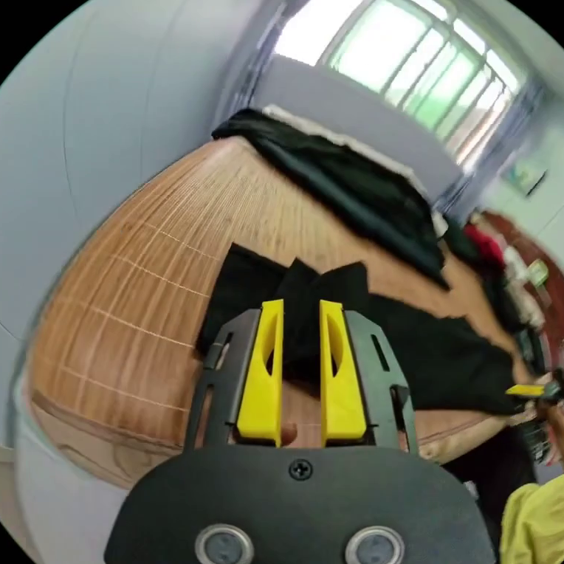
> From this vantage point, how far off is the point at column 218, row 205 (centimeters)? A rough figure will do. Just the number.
50
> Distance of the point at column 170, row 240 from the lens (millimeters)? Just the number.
363
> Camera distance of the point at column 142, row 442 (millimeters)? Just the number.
172
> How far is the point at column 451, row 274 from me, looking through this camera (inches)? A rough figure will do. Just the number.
38
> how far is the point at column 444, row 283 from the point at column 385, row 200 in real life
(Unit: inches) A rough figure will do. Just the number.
18
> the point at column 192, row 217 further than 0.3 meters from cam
yes
